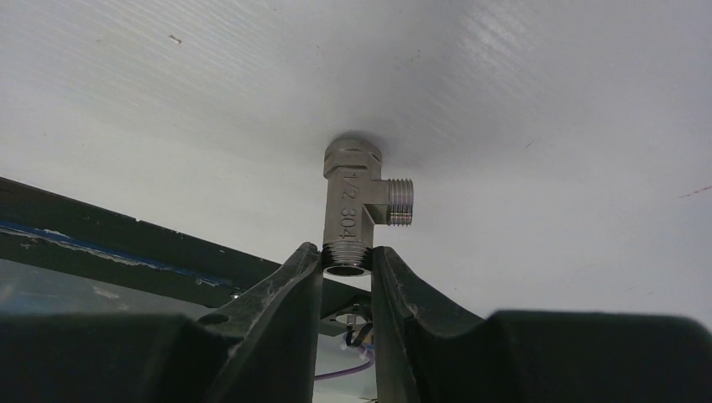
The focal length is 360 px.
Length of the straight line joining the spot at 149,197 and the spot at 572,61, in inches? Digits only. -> 8.4
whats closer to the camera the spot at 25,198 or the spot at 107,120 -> spot at 107,120
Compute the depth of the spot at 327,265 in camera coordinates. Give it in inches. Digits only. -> 5.0
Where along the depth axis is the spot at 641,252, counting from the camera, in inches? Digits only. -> 8.8
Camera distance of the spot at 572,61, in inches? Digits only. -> 4.8
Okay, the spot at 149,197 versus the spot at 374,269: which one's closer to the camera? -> spot at 374,269
